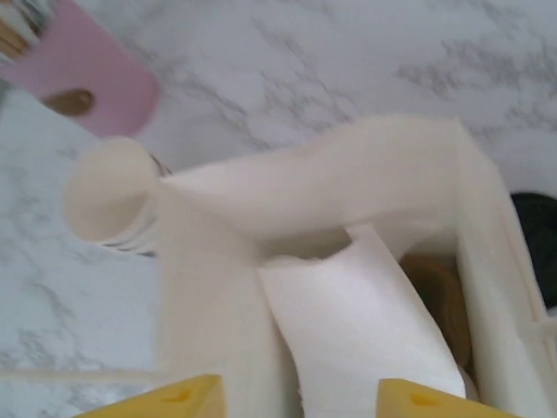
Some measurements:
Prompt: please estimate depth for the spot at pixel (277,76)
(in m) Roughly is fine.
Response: 0.49 meters.

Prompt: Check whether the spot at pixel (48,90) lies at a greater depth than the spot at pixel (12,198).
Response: No.

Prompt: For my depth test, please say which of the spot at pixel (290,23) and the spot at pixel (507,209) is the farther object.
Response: The spot at pixel (290,23).

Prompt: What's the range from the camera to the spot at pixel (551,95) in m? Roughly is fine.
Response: 0.38 meters.

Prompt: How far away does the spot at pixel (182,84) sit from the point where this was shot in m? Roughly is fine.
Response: 0.54 meters.

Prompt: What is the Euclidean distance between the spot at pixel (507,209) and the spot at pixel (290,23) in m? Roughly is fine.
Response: 0.45 meters.

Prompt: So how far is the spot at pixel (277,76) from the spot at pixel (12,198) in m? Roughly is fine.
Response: 0.39 meters.

